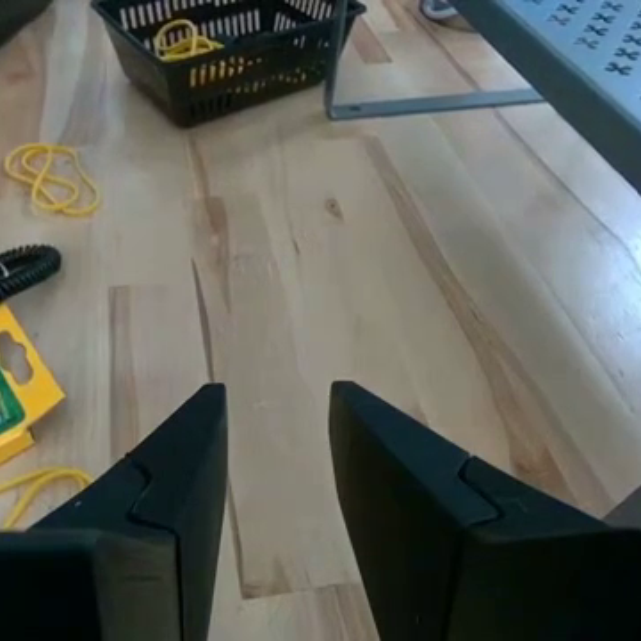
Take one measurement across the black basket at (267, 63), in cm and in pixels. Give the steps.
Real size ~ 14.2 cm
Edges: (121, 63), (328, 63)
Size in the image = 328 - 121 = 207 px
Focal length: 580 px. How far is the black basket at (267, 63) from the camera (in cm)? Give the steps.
Depth = focal length * real size / size in the image = 580 * 14.2 / 207 = 39.8 cm
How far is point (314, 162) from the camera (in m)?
0.359
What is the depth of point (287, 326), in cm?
27.4
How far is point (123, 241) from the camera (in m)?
0.313
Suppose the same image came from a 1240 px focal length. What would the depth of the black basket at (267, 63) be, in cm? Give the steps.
Depth = focal length * real size / size in the image = 1240 * 14.2 / 207 = 85.1 cm
